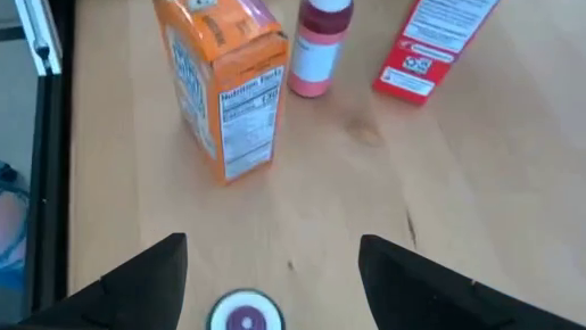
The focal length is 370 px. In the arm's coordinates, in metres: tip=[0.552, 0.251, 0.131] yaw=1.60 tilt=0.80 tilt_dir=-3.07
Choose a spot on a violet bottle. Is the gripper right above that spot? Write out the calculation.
Violet bottle: pixel (245, 328)
Going straight down, the gripper lands at: (270, 310)
Offset right in the image ≈ -0.012 m
Offset up in the image ≈ -0.019 m
Image right, in the arm's axes = (cos(yaw), sin(yaw)) = (cos(1.60), sin(1.60)) = (-0.029, 1.000)
Image up, in the arm's axes = (-sin(yaw), cos(yaw)) = (-1.000, -0.029)
Move = offset right × image right + offset up × image up = -0.012 × (-0.029, 1.000) + (-0.019) × (-1.000, -0.029) = (0.019, -0.011) m
New position = tip + move = (0.552, 0.251) + (0.019, -0.011) = (0.571, 0.240) m
Length of the move = √(0.019² + (-0.011)²) = 0.022 m
Lined up (within 0.02 m)? 0.022 ≥ 0.02, so no
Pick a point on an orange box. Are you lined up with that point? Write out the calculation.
Orange box: pixel (221, 69)
Going straight down, the gripper lands at: (270, 310)
Offset right in the image ≈ -0.021 m
Offset up in the image ≈ 0.086 m
Image right, in the arm's axes = (cos(yaw), sin(yaw)) = (cos(1.60), sin(1.60)) = (-0.029, 1.000)
Image up, in the arm's axes = (-sin(yaw), cos(yaw)) = (-1.000, -0.029)
Move = offset right × image right + offset up × image up = -0.021 × (-0.029, 1.000) + 0.086 × (-1.000, -0.029) = (-0.085, -0.023) m
New position = tip + move = (0.552, 0.251) + (-0.085, -0.023) = (0.467, 0.228) m
Length of the move = √((-0.085)² + (-0.023)²) = 0.088 m
Lined up (within 0.02 m)? 0.088 ≥ 0.02, so no
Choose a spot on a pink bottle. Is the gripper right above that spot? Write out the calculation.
Pink bottle: pixel (319, 41)
Going straight down, the gripper lands at: (270, 310)
Offset right in the image ≈ 0.037 m
Offset up in the image ≈ 0.162 m
Image right, in the arm's axes = (cos(yaw), sin(yaw)) = (cos(1.60), sin(1.60)) = (-0.029, 1.000)
Image up, in the arm's axes = (-sin(yaw), cos(yaw)) = (-1.000, -0.029)
Move = offset right × image right + offset up × image up = 0.037 × (-0.029, 1.000) + 0.162 × (-1.000, -0.029) = (-0.163, 0.032) m
New position = tip + move = (0.552, 0.251) + (-0.163, 0.032) = (0.389, 0.283) m
Length of the move = √((-0.163)² + 0.032²) = 0.166 m
Lined up (within 0.02 m)? 0.166 ≥ 0.02, so no
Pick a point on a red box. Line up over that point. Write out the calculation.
Red box: pixel (436, 41)
Going straight down, the gripper lands at: (270, 310)
Offset right in the image ≈ 0.112 m
Offset up in the image ≈ 0.157 m
Image right, in the arm's axes = (cos(yaw), sin(yaw)) = (cos(1.60), sin(1.60)) = (-0.029, 1.000)
Image up, in the arm's axes = (-sin(yaw), cos(yaw)) = (-1.000, -0.029)
Move = offset right × image right + offset up × image up = 0.112 × (-0.029, 1.000) + 0.157 × (-1.000, -0.029) = (-0.160, 0.107) m
New position = tip + move = (0.552, 0.251) + (-0.160, 0.107) = (0.392, 0.358) m
Length of the move = √((-0.160)² + 0.107²) = 0.192 m
Lined up already (within 0.02 m)? 0.192 ≥ 0.02, so no
